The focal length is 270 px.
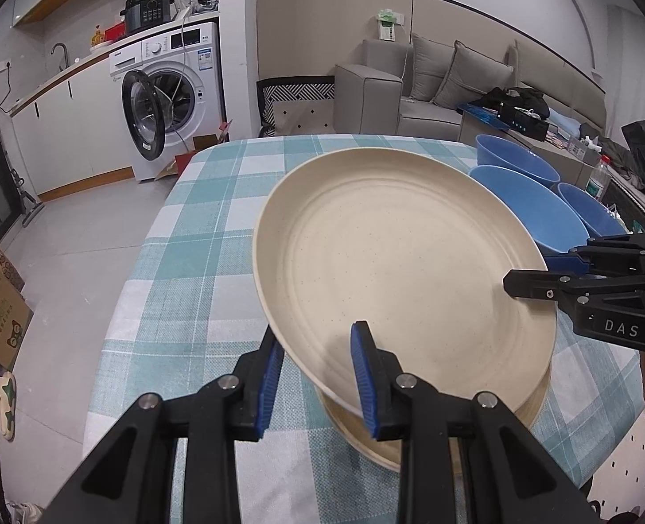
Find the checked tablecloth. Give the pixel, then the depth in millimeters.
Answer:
(196,231), 305 millimeters

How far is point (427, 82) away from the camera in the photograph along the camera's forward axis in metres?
1.309

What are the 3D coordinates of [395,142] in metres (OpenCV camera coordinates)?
(0.157, -0.255, 0.530)

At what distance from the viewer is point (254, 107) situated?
136.7 cm

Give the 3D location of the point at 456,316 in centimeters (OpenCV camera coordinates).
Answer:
(8.1, 3.3, 14.8)

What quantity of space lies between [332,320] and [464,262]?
0.344 ft

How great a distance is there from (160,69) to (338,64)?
1.089m

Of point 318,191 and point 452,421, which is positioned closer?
point 452,421

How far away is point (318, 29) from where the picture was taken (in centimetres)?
127.5

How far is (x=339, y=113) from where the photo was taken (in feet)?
4.862

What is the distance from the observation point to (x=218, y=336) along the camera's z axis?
20.9 centimetres

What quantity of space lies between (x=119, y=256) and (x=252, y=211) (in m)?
0.946

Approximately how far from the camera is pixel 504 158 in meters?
0.403

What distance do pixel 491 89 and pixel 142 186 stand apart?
214.3 centimetres

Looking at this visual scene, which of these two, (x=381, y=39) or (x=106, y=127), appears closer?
(x=106, y=127)

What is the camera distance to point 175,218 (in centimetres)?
32.3

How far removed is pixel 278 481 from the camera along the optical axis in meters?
0.132

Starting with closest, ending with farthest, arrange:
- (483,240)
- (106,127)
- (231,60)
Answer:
(483,240) < (231,60) < (106,127)
